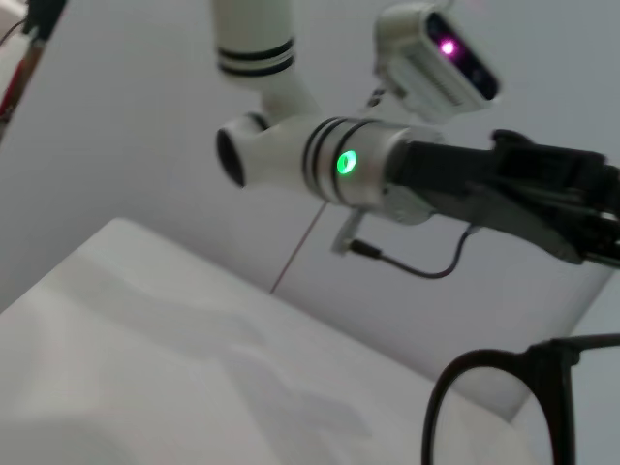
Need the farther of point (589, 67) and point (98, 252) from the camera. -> Point (589, 67)
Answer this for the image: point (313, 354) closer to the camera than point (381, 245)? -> Yes
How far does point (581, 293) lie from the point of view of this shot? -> About 78.7 centimetres
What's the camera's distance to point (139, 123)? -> About 70.2 centimetres
